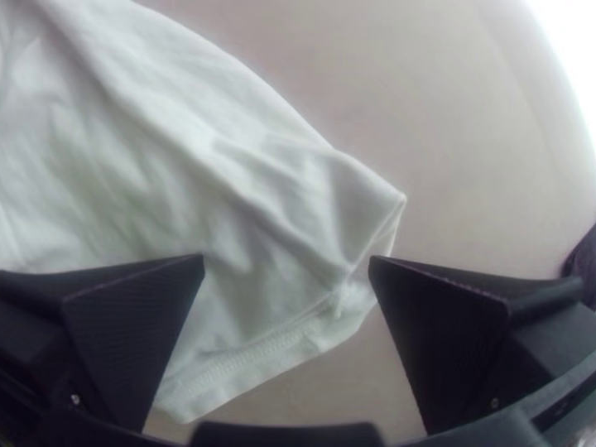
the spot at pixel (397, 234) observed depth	6.0in
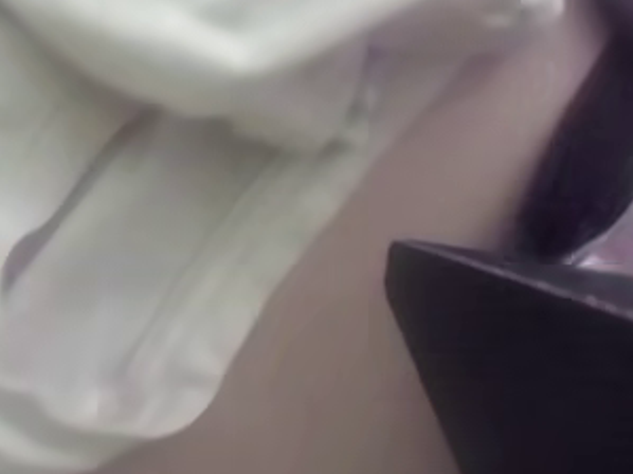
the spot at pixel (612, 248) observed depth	6.1in
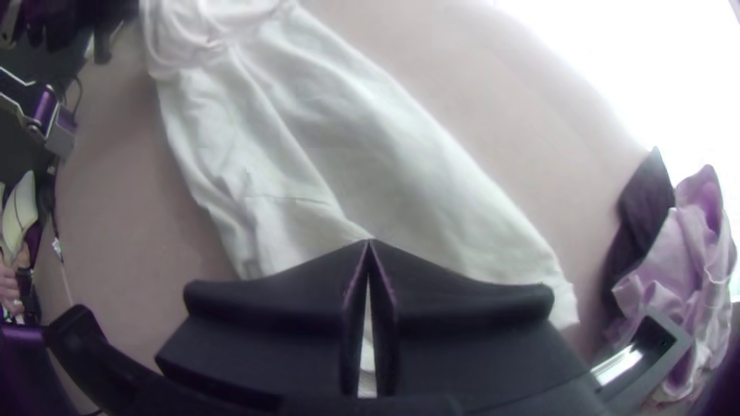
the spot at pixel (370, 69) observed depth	8.7in
